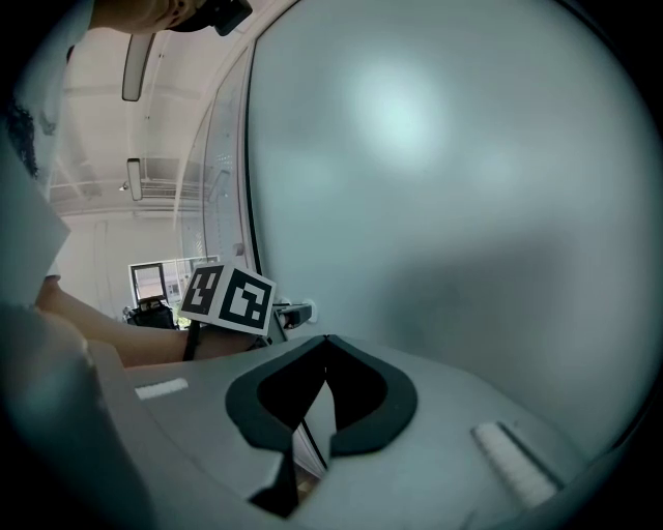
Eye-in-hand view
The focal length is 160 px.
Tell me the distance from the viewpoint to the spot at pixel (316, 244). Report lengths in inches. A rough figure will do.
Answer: About 9 in from the camera.
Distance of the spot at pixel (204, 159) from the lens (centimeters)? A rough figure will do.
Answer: The depth is 53 cm.
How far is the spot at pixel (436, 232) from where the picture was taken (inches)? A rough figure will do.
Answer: About 5 in from the camera.
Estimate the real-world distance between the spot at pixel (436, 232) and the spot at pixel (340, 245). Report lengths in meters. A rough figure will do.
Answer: Estimated: 0.11 m.
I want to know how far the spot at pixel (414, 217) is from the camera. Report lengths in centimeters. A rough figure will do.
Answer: Close to 14 cm.
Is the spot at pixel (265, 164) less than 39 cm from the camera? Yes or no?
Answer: Yes.
